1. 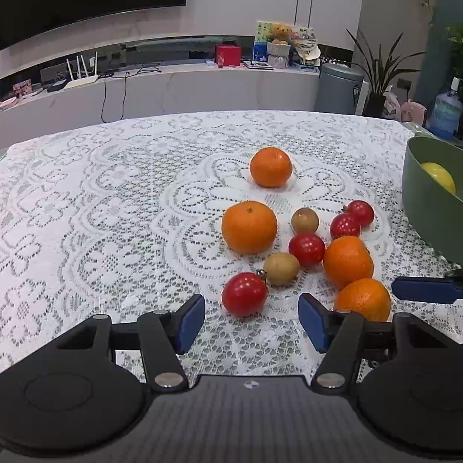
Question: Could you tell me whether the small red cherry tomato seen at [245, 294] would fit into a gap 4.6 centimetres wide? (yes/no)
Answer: yes

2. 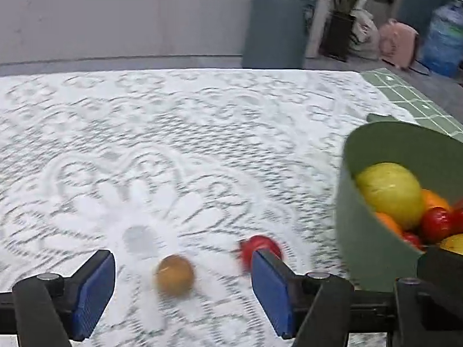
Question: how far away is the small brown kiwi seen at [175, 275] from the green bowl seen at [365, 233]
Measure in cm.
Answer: roughly 12.7 centimetres

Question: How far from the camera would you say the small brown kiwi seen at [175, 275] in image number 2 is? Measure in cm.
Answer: Roughly 26.4 centimetres.

